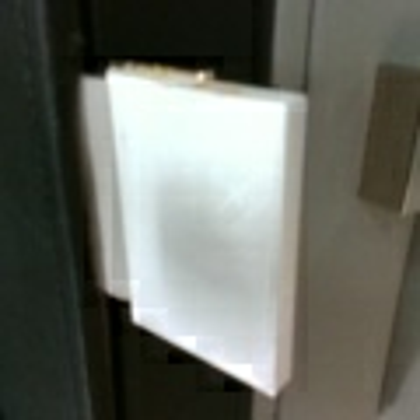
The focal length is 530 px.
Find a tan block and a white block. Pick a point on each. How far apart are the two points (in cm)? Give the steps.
Tan block: at (393, 141), depth ~ 13.1 cm
White block: at (204, 229), depth ~ 7.5 cm
Offset in the image plane ~ 4.9 cm
Depth offset = 13.1 - 7.5 = 5.6 cm
Straight-line distance = sqrt(offset in the image plane**2 + depth offset**2) = sqrt(4.9**2 + 5.6**2) = 7.4 cm
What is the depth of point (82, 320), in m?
0.105
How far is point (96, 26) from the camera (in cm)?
8.5
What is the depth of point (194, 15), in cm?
9.5
